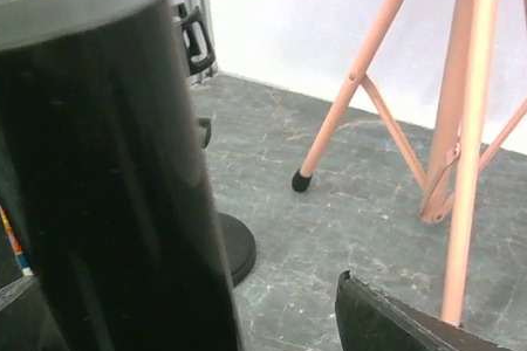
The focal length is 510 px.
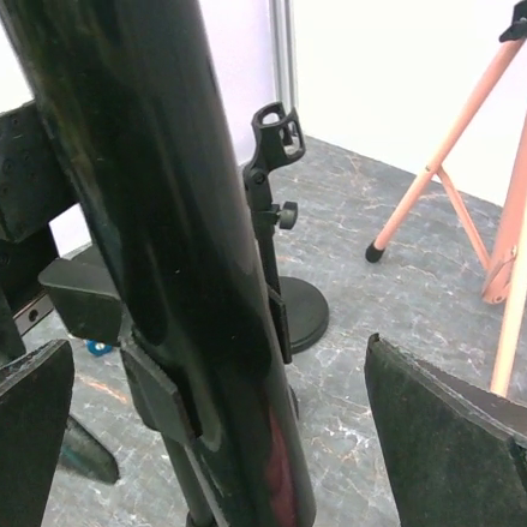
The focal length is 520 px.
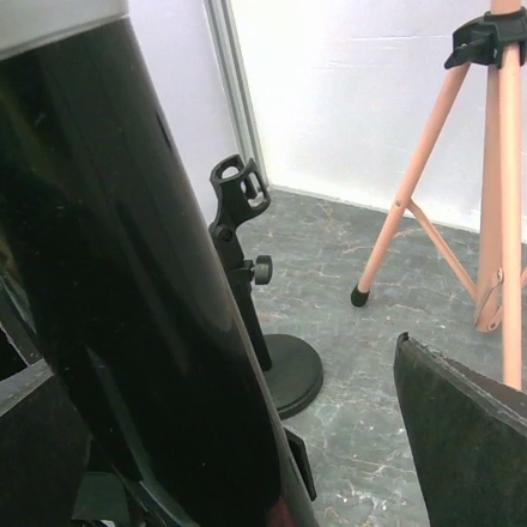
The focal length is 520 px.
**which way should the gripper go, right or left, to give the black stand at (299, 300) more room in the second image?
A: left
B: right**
A

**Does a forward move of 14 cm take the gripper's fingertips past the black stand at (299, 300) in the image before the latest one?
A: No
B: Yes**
A

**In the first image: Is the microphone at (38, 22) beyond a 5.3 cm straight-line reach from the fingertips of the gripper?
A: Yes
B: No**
A

